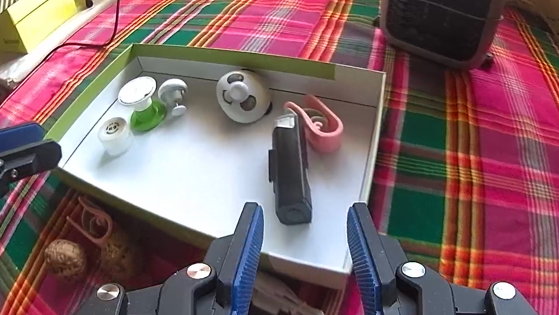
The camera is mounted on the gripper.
**Question:** real length of the black case? Use mm. Format: JSON
**Answer:** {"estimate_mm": 70}

**Question:** From this vantage point, how far off is the black case? Use mm. Format: JSON
**Answer:** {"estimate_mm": 171}

